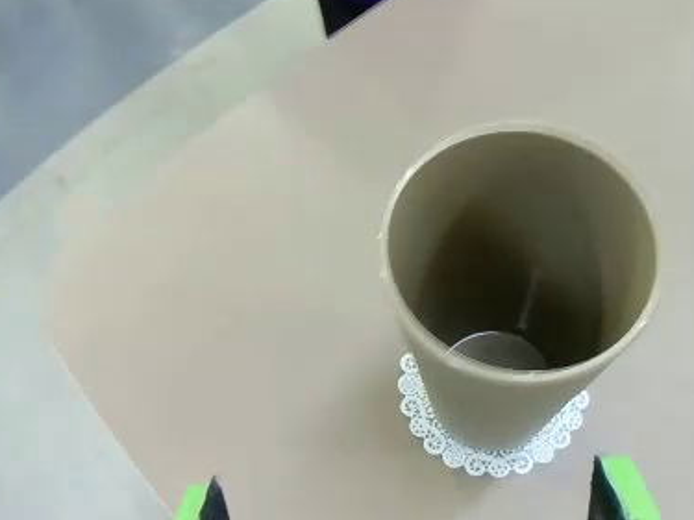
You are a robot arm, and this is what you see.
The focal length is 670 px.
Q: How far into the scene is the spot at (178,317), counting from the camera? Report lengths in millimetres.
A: 378 mm
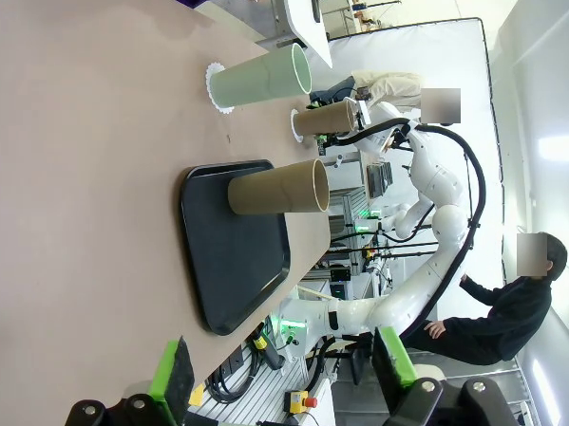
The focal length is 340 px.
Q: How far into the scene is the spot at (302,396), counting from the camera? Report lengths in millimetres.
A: 1047 mm
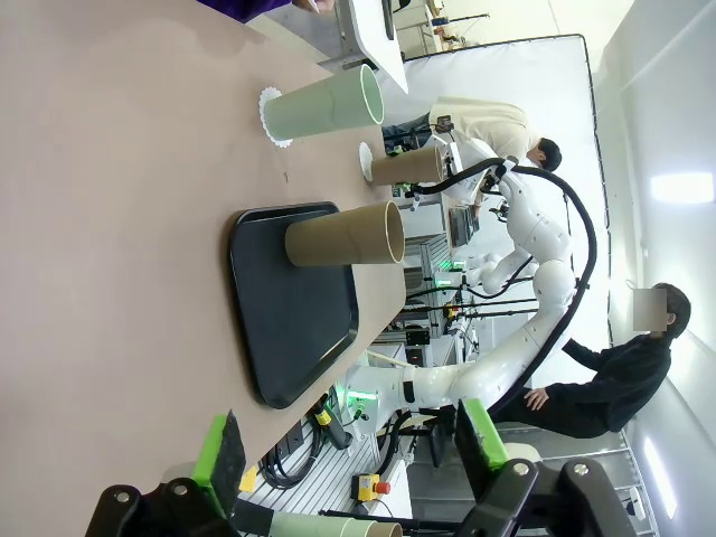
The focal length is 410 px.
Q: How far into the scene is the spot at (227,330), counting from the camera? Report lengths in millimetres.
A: 448 mm
